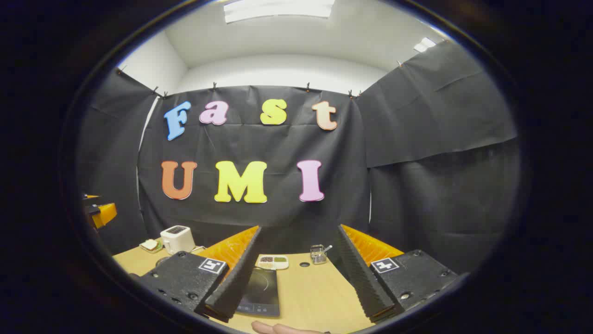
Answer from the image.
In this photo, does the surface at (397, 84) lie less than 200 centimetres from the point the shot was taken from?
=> Yes.
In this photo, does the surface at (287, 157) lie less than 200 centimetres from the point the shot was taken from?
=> Yes.
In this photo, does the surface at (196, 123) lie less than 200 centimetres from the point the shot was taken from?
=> Yes.
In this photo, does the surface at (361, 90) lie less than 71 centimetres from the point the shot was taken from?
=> No.
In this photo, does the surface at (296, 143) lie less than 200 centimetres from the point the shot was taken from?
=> Yes.
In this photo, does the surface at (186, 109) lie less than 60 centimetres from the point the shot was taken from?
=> No.
